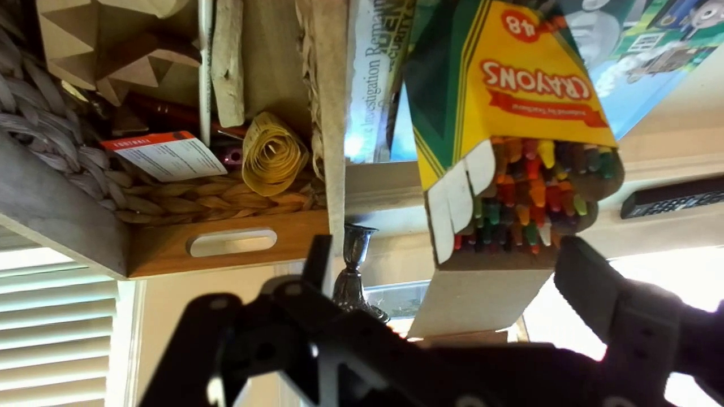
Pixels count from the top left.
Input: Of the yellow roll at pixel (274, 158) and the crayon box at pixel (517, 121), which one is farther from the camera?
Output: the yellow roll
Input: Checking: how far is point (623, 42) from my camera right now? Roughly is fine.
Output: 25 centimeters
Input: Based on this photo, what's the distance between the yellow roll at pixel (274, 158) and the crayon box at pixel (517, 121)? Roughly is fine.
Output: 22 centimeters
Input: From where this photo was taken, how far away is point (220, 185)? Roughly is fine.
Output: 38 centimeters
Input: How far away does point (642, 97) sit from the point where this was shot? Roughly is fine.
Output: 31 centimeters
